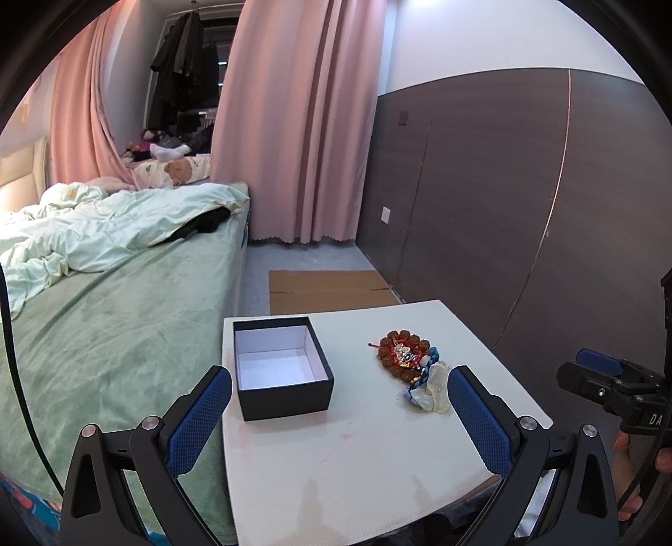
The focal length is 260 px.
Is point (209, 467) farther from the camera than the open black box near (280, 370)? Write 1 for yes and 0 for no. 0
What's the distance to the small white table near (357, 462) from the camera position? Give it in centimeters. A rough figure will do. about 23 centimeters
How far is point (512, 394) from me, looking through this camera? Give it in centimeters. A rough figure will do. about 32 centimeters
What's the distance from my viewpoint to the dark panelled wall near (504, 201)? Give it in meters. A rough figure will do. about 0.69 meters
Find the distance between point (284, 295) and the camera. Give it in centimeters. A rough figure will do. about 131 centimeters
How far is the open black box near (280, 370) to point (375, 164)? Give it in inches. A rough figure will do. about 65 inches
